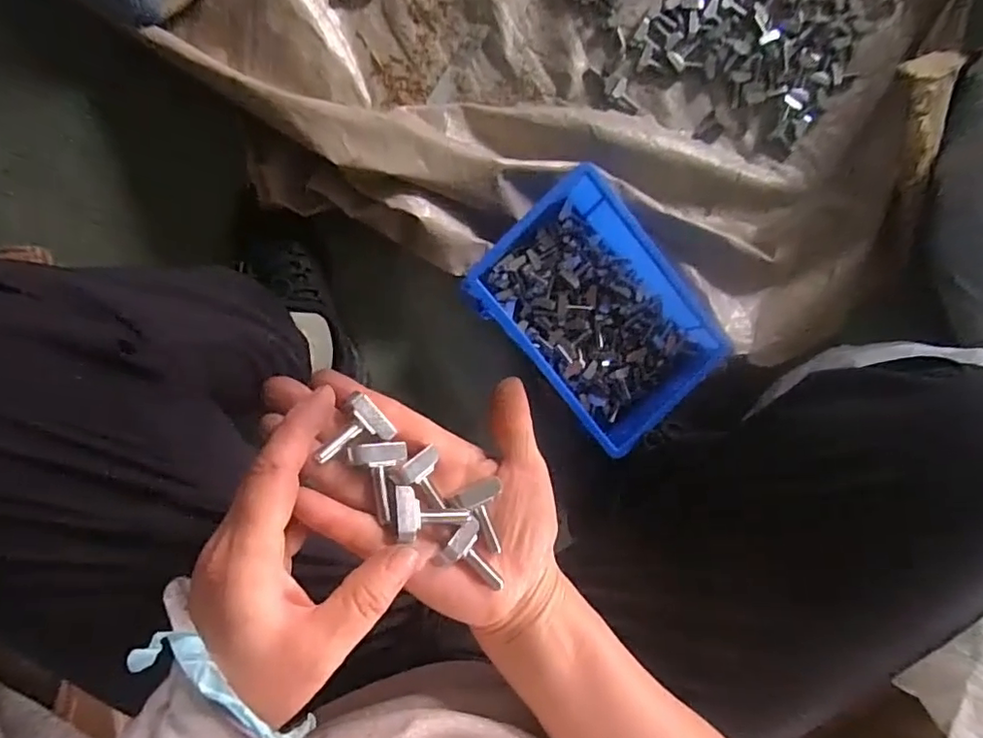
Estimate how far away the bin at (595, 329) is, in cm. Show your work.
Endpoints: (519, 220), (683, 399)
True size ≈ 26.0 cm
Size in pixels = √((683 − 519)² + (399 − 220)²) = 243 px
Focal length ≈ 570 px
Distance = focal length × true size ÷ size in pixels = 570 × 26.0 ÷ 243 = 61.0 cm
